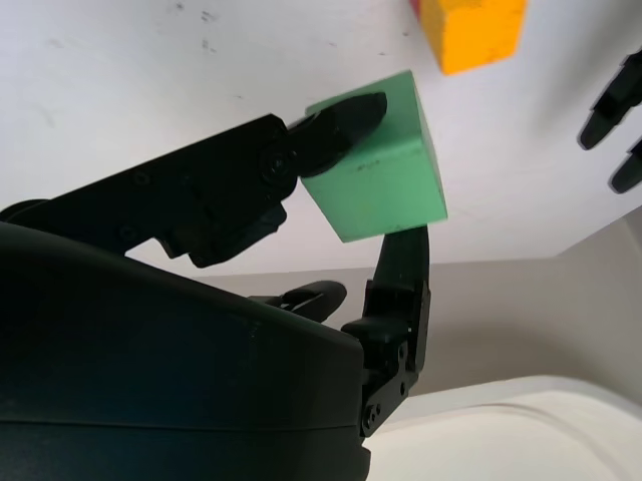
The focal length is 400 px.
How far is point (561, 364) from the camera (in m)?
0.846
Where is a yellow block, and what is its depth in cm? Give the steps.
Pixel: (471, 34)
Edge pixels: (427, 37), (518, 37)
Size in pixels = 518 - 427 = 91 px
Real size ≈ 5.4 cm
Depth = focal length × real size / size in pixels = 400 × 5.4 / 91 = 23.7 cm
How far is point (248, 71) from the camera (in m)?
0.343
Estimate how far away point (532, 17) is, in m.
0.338
